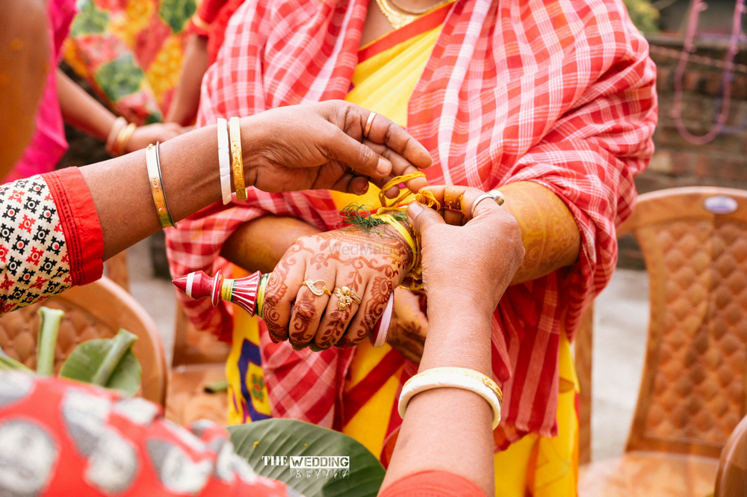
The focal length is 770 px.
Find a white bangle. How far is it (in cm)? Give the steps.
Position in the image: (453, 382)
Opposite edges: (405, 383), (502, 393)
Size in pixels = √((502 - 405)² + (393 - 383)²) = 98 px
True size ≈ 6.1 cm
Depth = focal length × true size / size in pixels = 770 × 6.1 / 98 = 47.9 cm
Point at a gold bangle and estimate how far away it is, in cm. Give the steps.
Position in the image: (157, 187)
Opposite edges: (148, 146), (166, 227)
Size in pixels = √((166 - 148)² + (227 - 146)²) = 83 px
True size ≈ 6.9 cm
Depth = focal length × true size / size in pixels = 770 × 6.9 / 83 = 64.0 cm
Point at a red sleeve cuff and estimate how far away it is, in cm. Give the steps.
Position in the image: (78, 224)
Opposite edges: (64, 169), (93, 281)
Size in pixels = √((93 - 64)² + (281 - 169)²) = 116 px
True size ≈ 9.3 cm
Depth = focal length × true size / size in pixels = 770 × 9.3 / 116 = 61.7 cm
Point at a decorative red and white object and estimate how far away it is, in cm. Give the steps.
Position in the image: (255, 296)
Opposite edges: (173, 279), (388, 326)
Size in pixels = √((388 - 173)² + (326 - 279)²) = 220 px
True size ≈ 16.8 cm
Depth = focal length × true size / size in pixels = 770 × 16.8 / 220 = 58.8 cm
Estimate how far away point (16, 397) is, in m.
0.37
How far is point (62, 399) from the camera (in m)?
0.38
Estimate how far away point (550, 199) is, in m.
0.68
